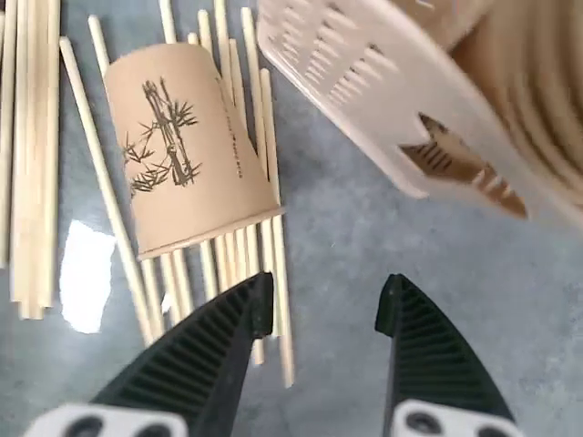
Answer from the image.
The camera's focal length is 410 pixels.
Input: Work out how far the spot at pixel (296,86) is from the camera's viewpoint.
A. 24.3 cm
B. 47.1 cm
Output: A. 24.3 cm
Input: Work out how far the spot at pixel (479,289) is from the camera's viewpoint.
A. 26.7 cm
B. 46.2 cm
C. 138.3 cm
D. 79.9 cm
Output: A. 26.7 cm
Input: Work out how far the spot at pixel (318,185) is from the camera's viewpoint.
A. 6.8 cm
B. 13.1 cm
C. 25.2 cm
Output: C. 25.2 cm
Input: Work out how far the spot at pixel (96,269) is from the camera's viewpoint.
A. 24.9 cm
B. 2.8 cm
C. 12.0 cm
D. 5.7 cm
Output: A. 24.9 cm
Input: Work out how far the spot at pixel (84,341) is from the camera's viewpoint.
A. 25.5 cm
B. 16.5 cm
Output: A. 25.5 cm
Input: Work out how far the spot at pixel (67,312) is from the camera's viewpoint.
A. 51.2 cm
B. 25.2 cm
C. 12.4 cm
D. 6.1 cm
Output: B. 25.2 cm
